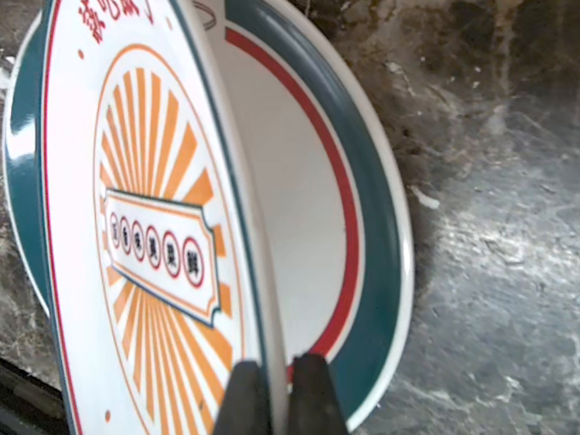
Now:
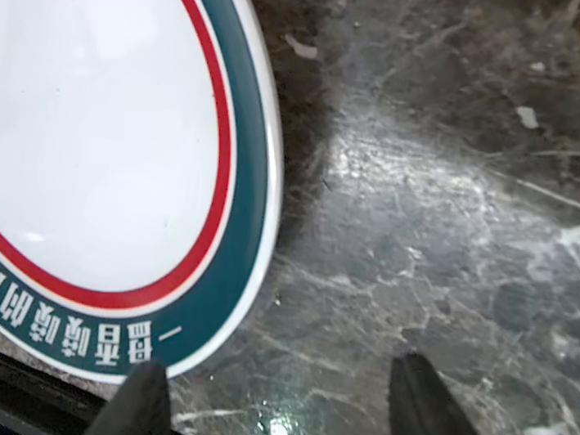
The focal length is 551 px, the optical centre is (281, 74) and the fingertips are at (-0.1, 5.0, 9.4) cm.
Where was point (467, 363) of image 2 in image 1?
out of view
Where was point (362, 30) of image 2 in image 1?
[483, 194]
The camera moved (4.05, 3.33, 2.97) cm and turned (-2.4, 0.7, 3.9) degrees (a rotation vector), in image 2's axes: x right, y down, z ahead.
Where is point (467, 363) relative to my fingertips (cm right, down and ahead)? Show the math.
Match in image 1: out of view, so can't triangulate
Estimated depth: about 14.7 cm
Right of the camera: about 5.0 cm
Down from the camera: about 7.2 cm
From the fingertips = (right, down, depth) - fingertips = (5.0, 7.2, 14.7) - (-0.1, 5.0, 9.4) = (5.1, 2.2, 5.3) cm
Is that point where the fingertips would close? no
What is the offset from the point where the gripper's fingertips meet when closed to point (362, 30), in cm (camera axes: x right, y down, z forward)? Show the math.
Match in image 1: (483, 194)
Lens distortion: small, but non-square pixels can throw off triangulation
Estimated depth: about 13.9 cm
Right of the camera = (x - centre x) * depth / focal length = (362 - 281) * 13.9 / 551 = 2.0 cm
Down from the camera = (y - centre y) * depth / focal length = (30 - 74) * 13.9 / 551 = -1.1 cm
From the fingertips = (right, down, depth) - fingertips = (2.0, -1.1, 13.9) - (-0.1, 5.0, 9.4) = (2.1, -6.1, 4.5) cm
Is that point where the fingertips would close? no
